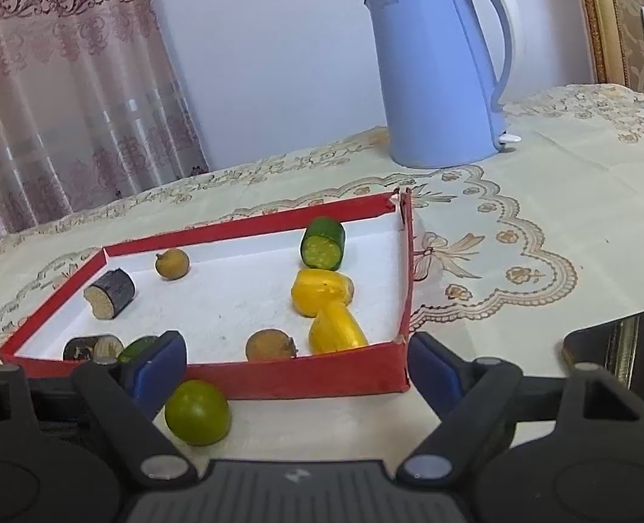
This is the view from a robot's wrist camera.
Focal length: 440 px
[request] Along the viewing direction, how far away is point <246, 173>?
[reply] It's about 68.2 cm away.
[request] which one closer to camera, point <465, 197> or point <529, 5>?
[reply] I'd say point <465, 197>.
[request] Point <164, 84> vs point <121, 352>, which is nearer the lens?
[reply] I'd say point <121, 352>.
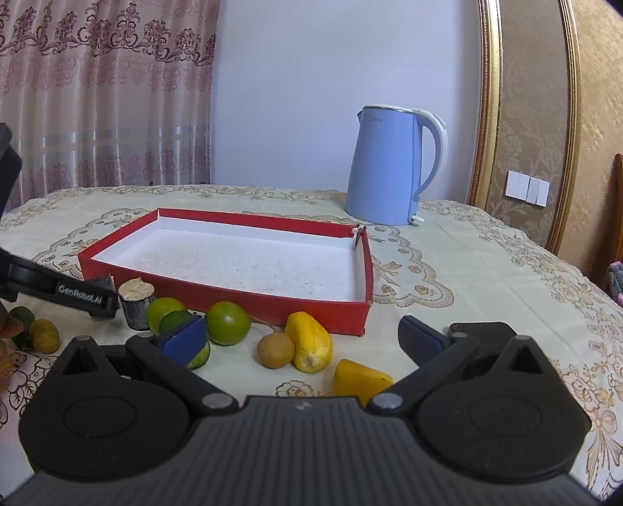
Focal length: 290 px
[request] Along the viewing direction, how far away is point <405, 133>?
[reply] It's about 48.4 cm away.
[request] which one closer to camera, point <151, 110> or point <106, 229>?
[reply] I'd say point <106, 229>.
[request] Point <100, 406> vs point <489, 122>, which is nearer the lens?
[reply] I'd say point <100, 406>.
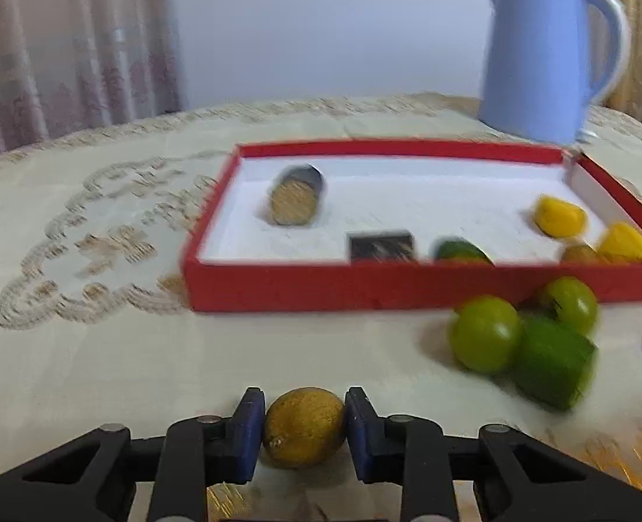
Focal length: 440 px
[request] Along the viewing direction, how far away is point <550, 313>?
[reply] It's about 19.3 cm away.
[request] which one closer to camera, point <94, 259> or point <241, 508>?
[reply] I'd say point <241, 508>.
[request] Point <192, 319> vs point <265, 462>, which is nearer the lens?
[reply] I'd say point <265, 462>.
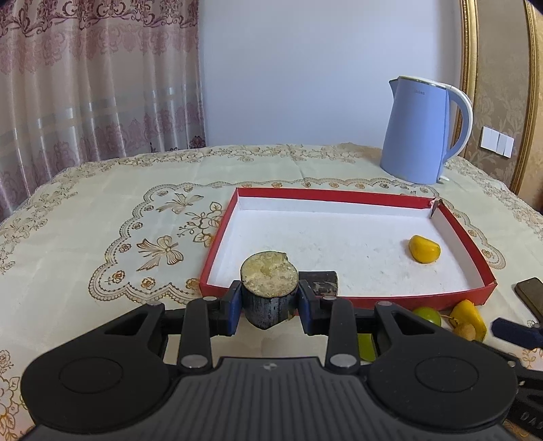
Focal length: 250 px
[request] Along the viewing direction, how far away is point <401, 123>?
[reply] It's about 45.3 cm away.
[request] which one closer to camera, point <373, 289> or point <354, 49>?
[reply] I'd say point <373, 289>.
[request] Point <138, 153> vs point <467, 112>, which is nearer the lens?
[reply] I'd say point <467, 112>.
